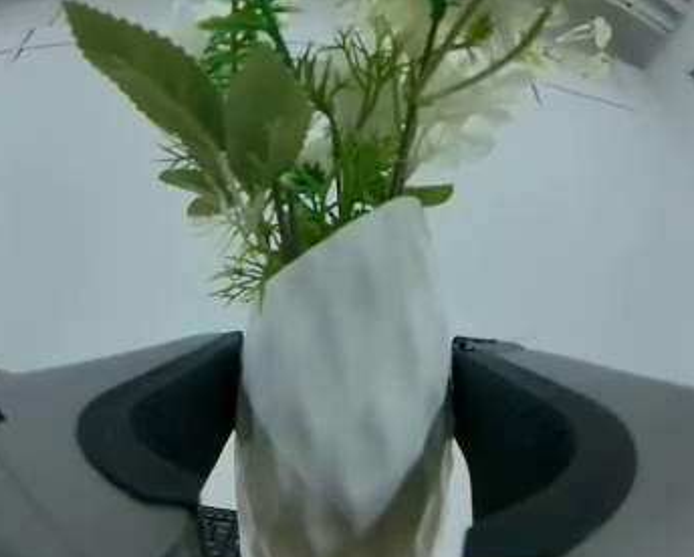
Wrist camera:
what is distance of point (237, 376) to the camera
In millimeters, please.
87mm.
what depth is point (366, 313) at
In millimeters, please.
73mm.
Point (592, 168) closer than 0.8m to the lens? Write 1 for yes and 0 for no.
0
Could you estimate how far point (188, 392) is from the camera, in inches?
2.6in.
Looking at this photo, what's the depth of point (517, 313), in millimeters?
1032mm.
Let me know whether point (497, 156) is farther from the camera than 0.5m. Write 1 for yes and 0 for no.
1
